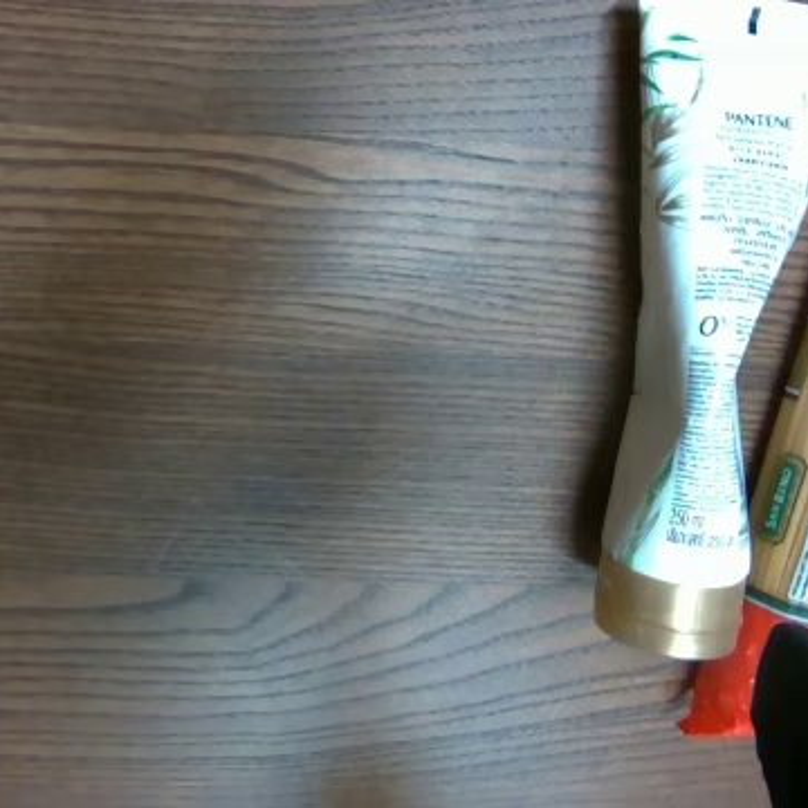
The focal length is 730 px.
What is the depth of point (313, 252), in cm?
25.4
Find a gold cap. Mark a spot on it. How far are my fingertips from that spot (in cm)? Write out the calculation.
Where the fingertips would meet: at (353, 664), depth ~ 9.5 cm
Gold cap: at (667, 618), depth ~ 23.5 cm
Forward = object depth - fingertip depth = 23.5 - 9.5 = 14.0 cm
Right of the fingertips ~ 10.0 cm
Down from the fingertips ~ 3.5 cm
Straight-line distance = sqrt(forward**2 + right**2 + down**2) = sqrt(14.0**2 + 10.0**2 + 3.5**2) = 17.6 cm
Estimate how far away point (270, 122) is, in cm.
24.3
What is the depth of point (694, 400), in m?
0.22
